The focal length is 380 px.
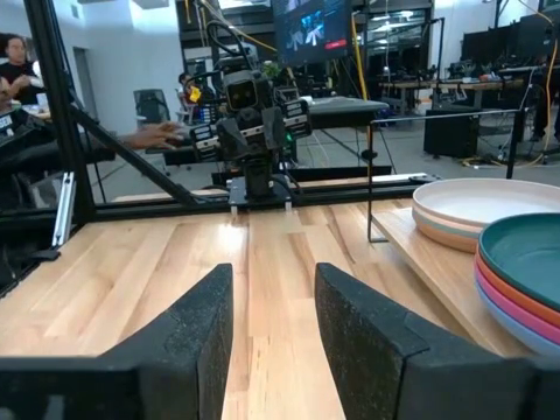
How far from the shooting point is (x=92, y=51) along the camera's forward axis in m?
3.92

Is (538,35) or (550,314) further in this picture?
(538,35)

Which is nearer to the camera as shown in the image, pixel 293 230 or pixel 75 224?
pixel 293 230

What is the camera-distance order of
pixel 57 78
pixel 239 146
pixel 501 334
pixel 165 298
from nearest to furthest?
pixel 501 334
pixel 165 298
pixel 239 146
pixel 57 78

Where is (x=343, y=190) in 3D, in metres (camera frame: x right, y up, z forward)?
(0.127, 0.039, 0.787)

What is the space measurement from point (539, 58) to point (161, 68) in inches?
146.33

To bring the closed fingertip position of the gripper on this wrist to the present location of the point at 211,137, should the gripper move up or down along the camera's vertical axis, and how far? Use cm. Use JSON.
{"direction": "up", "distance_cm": 13.1}

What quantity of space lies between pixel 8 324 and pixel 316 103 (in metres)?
1.09

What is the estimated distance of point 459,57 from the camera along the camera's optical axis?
4738 mm

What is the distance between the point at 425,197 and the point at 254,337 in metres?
0.30

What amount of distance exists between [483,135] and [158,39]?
11.845 ft

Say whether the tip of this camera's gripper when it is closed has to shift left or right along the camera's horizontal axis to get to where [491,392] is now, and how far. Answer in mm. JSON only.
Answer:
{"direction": "right", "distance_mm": 23}

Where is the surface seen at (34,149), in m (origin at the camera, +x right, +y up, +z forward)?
(-0.619, 0.152, 0.893)

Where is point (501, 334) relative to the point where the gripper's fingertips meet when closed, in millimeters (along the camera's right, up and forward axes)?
(172, -78, 201)

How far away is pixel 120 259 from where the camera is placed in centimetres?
56.3

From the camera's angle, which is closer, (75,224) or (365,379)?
(365,379)

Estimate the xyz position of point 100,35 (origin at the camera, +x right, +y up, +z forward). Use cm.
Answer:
(-192.9, 188.2, 388.9)

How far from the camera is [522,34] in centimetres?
370.2

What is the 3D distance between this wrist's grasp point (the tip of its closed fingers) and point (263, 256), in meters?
0.45

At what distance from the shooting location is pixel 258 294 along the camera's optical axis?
0.46 m

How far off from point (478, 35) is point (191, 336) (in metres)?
5.15

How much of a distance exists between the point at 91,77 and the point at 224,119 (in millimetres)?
4176

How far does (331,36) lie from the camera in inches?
44.27

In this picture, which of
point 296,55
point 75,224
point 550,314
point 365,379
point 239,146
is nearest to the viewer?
point 365,379

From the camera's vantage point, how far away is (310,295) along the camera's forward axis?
45.3 centimetres

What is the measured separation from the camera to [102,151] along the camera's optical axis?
74.3 cm

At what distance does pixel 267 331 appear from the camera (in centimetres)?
39.0
